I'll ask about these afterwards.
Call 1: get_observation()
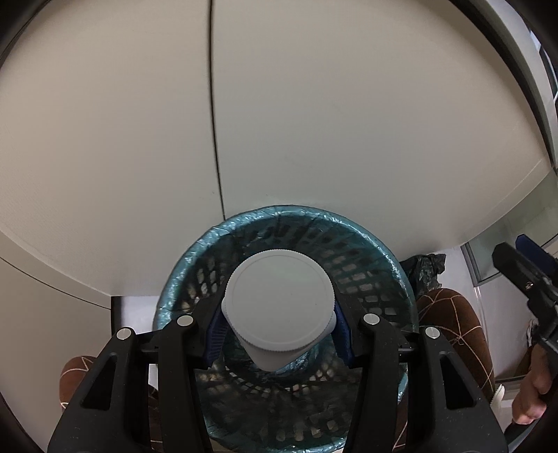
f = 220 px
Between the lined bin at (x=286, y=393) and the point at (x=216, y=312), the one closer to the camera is the point at (x=216, y=312).
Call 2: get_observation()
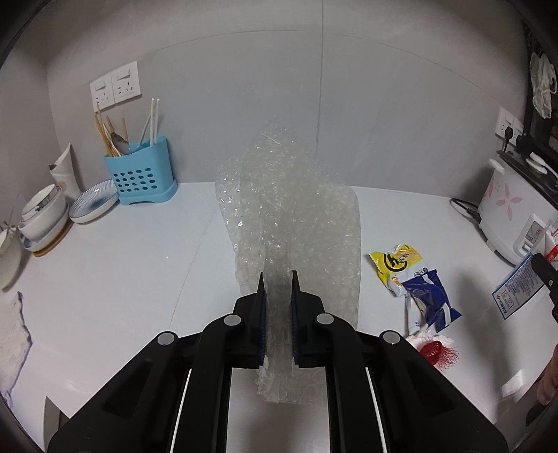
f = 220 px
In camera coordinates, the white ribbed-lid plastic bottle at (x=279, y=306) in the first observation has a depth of 77 mm.
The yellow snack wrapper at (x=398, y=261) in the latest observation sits 271 mm from the camera.
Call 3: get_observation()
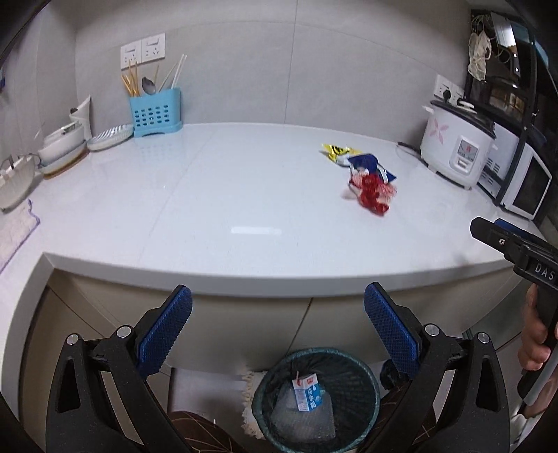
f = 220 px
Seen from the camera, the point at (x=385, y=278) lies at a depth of 217 mm.
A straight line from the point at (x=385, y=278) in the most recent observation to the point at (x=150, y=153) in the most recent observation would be 510 mm long.
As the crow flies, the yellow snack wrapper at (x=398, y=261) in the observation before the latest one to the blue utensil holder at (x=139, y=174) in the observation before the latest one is 505 mm.
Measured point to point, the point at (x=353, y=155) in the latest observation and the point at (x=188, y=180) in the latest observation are 310 mm apart.
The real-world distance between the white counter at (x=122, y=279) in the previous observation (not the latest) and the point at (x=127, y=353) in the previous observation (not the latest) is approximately 128 mm.
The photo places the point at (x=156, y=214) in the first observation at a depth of 202 mm.
